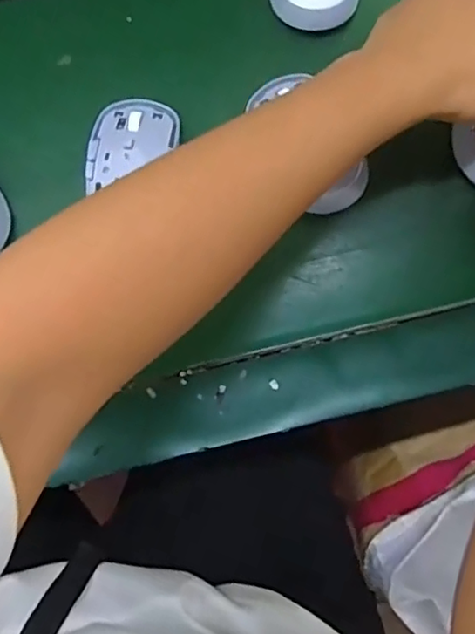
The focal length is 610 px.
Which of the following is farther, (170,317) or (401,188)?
(401,188)

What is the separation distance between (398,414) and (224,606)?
0.32m

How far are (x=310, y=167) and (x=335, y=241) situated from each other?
139 millimetres

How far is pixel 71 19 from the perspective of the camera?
0.44 meters

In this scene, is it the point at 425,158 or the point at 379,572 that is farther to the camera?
the point at 379,572

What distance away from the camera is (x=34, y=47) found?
440 millimetres

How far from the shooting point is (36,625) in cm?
47.2

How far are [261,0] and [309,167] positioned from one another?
212mm

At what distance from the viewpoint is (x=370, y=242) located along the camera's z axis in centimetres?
42.2

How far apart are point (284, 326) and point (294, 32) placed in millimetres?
213

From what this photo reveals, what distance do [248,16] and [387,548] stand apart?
1.536 ft

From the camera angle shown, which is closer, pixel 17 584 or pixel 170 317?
pixel 170 317

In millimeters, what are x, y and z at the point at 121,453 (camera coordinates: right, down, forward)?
(-75, 88, 407)

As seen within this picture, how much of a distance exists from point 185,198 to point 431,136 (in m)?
0.23

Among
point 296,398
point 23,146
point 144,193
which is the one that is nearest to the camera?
point 144,193

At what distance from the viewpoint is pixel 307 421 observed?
0.39 m

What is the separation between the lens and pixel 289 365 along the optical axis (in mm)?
404

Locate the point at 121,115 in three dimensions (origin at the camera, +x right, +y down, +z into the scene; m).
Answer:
(-0.079, -0.138, 0.411)

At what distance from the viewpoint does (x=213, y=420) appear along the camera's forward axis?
40.5cm

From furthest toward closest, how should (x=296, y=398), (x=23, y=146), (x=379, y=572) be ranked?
(x=379, y=572) > (x=23, y=146) > (x=296, y=398)

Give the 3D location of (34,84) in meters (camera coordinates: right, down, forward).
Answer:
(-0.151, -0.173, 0.445)

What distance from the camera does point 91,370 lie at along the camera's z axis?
10.08 inches

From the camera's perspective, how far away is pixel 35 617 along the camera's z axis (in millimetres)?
474
